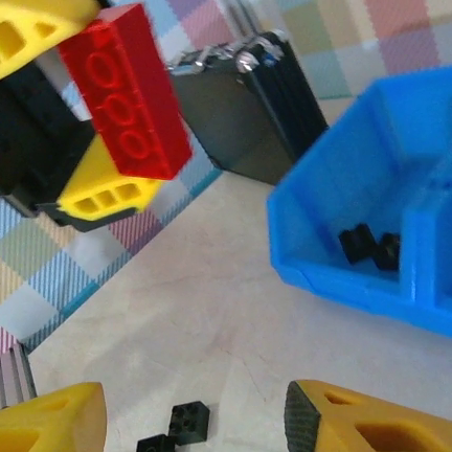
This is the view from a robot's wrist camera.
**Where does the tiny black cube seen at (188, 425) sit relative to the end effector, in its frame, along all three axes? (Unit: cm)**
left by 0.3 cm, then down by 24.8 cm, then forward by 20.5 cm

